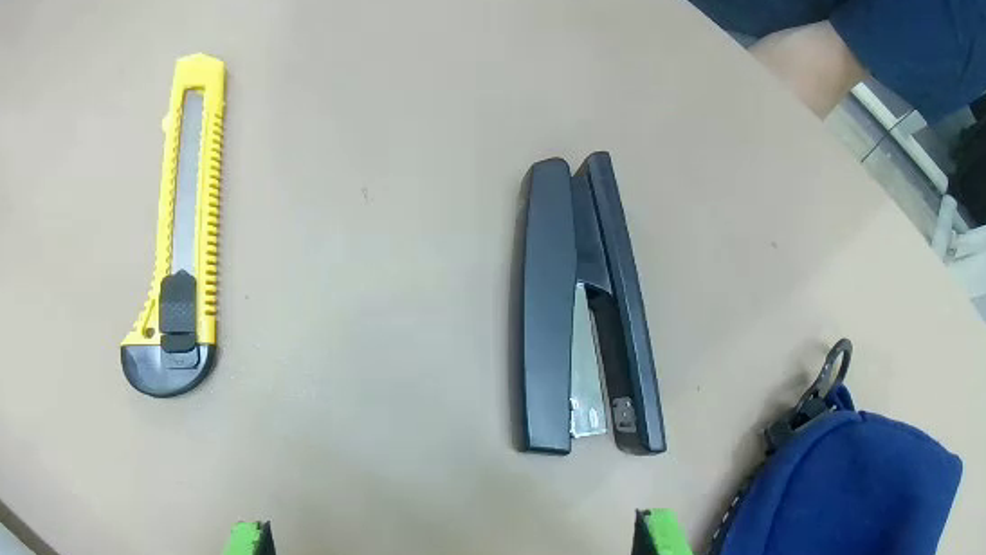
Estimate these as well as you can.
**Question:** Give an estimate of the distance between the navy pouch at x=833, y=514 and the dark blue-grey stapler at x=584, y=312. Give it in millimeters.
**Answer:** 137 millimeters.

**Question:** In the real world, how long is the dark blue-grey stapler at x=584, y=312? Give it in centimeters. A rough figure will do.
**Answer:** 11 centimeters.

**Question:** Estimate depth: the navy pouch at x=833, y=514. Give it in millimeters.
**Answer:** 226 millimeters.

